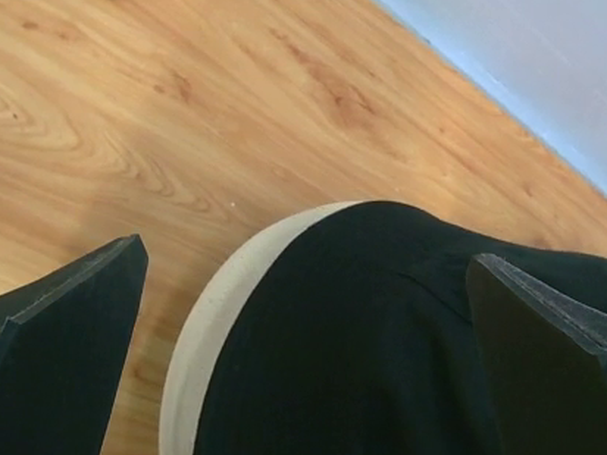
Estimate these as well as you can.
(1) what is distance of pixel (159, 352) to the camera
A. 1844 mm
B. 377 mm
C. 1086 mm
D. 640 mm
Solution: B
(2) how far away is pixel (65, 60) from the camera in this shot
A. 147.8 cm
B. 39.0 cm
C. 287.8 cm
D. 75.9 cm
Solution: B
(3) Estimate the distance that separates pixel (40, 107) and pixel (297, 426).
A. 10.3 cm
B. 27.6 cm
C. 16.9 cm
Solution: B
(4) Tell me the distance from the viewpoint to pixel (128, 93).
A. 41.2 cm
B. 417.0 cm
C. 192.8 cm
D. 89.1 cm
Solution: A
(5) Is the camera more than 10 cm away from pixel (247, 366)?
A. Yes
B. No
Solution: A
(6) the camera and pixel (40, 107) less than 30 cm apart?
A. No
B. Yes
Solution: A
